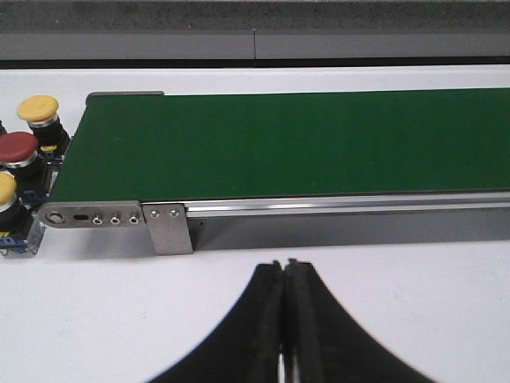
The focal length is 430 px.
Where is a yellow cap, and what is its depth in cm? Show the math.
Location: (38, 108)
Edges: (18, 108), (57, 108)
Span in pixels = 57 - 18 = 39 px
Actual span ≈ 3.7 cm
Depth = focal length * actual span / span in pixels = 430 * 3.7 / 39 = 40.8 cm
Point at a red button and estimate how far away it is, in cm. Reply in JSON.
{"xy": [18, 146], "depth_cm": 38.4}
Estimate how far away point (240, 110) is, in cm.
43.9
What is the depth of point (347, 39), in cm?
60.0
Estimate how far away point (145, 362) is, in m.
0.331
